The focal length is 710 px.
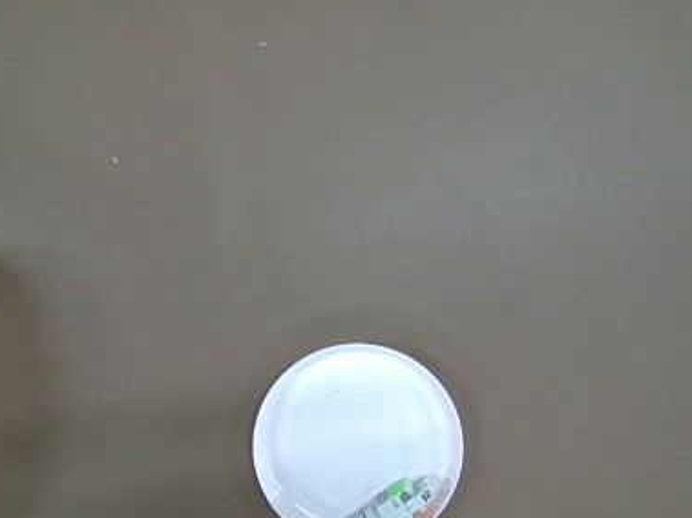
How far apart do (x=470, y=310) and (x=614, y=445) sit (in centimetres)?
17.7

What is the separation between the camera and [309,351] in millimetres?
632

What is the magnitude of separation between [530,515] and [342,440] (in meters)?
0.18

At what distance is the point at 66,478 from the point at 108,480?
3.9cm

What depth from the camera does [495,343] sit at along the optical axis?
0.62m

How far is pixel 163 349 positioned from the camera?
2.093 feet

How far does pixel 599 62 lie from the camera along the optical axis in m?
0.63

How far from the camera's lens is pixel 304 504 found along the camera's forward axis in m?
0.62

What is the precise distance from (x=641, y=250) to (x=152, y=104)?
1.490 feet

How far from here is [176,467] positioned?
2.080 feet

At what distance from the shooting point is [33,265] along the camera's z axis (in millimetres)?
645

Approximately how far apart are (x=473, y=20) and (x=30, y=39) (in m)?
0.40

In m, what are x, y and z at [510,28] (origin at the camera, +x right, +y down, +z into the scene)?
(0.145, -0.202, 0.632)

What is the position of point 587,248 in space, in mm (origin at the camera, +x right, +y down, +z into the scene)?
(213, -8, 622)

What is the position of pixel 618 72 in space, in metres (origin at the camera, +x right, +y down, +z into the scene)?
(0.239, -0.164, 0.626)

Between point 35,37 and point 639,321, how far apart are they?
59.8 cm

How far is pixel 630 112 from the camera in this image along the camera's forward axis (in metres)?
0.62

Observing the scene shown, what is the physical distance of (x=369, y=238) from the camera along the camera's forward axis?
2.074 ft
